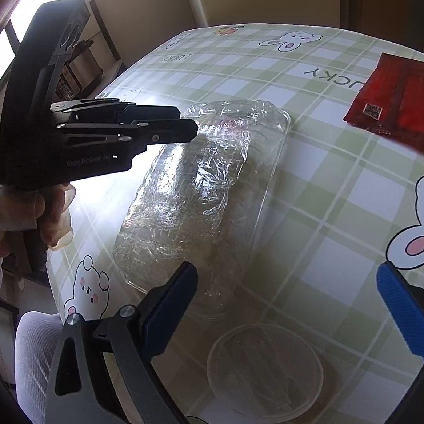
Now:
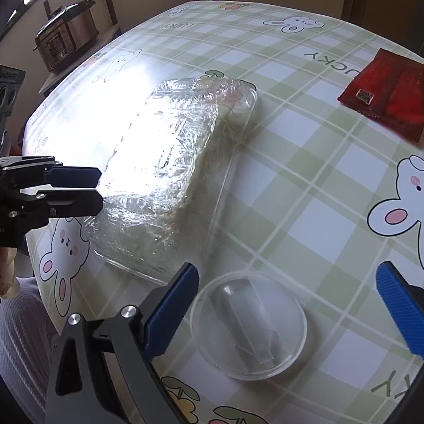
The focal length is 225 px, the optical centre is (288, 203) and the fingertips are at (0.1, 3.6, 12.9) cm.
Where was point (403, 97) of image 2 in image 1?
[413, 105]
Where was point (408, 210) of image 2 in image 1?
out of view
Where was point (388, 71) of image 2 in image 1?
[394, 78]
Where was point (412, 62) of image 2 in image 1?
[418, 63]
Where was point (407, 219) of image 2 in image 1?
out of view
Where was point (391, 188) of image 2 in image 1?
[411, 213]
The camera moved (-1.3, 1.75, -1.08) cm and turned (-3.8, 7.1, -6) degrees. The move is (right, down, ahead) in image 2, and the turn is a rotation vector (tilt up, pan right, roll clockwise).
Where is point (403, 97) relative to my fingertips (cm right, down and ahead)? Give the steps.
Match in image 1: (413, 105)
Lens distortion: too large to triangulate
Estimated depth ≈ 18.9 cm
Right of the camera ≈ 11.7 cm
Down from the camera ≈ -10.8 cm
From the fingertips = (right, down, depth) - fingertips = (11.7, -10.8, 18.9) - (0.1, 3.6, 12.9) = (11.6, -14.4, 6.0) cm
Between the fingers? no
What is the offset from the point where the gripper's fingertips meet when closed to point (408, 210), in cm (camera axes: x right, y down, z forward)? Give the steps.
Match in image 1: out of view, so can't triangulate
Estimated depth ≈ 15.3 cm
Right of the camera ≈ 9.1 cm
Down from the camera ≈ 0.5 cm
From the fingertips = (right, down, depth) - fingertips = (9.1, 0.5, 15.3) - (0.1, 3.6, 12.9) = (9.0, -3.1, 2.4) cm
Between the fingers? no
